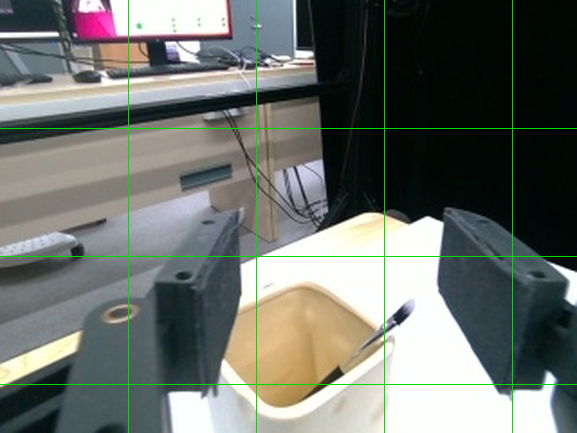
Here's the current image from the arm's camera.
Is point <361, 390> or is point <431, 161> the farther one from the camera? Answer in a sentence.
Point <431, 161>, it's more distant.
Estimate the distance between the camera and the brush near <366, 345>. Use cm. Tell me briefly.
Estimated at 19.0 cm.
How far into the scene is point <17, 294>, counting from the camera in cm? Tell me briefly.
Depth: 154.1 cm.
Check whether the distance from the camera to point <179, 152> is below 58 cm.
no
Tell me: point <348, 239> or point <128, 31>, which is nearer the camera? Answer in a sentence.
The closer one is point <348, 239>.
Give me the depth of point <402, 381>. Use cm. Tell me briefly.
29.7 cm.
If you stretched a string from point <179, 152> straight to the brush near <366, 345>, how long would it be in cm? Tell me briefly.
Around 132.8 cm.
